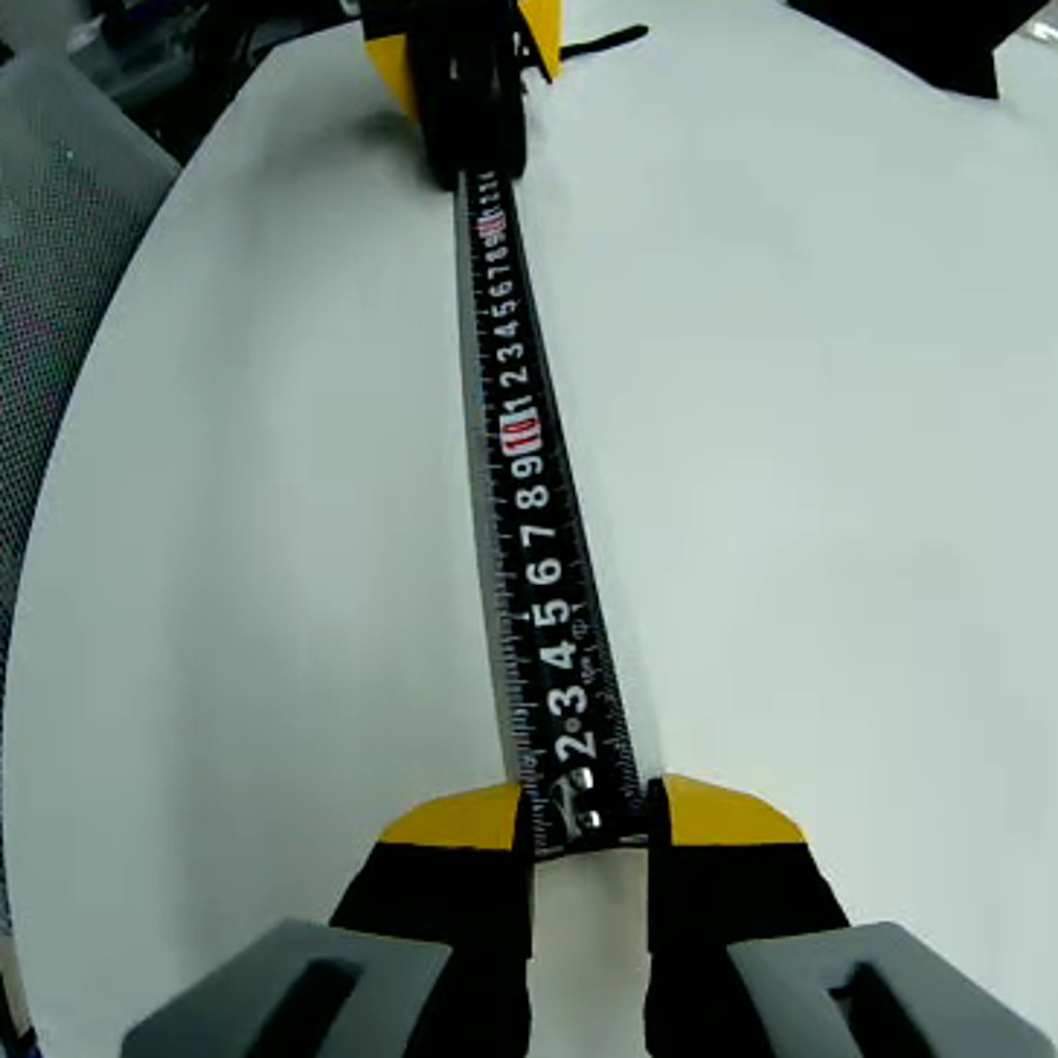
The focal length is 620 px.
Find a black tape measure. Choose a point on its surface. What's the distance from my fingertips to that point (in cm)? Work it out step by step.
Where the fingertips would meet: at (610, 762), depth ≈ 12.5 cm
Black tape measure: at (565, 716), depth ≈ 12.5 cm
Ahead = object depth − fingertip depth = 12.5 − 12.5 = 0.0 cm
Right of the fingertips ≈ -1.0 cm
Down from the fingertips ≈ -1.1 cm
Straight-line distance = √(ahead² + right² + down²) = √(0.0² + (-1.0)² + (-1.1)²) = 1.5 cm
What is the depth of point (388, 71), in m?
0.229
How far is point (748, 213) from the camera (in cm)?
23.0
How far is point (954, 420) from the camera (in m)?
0.178
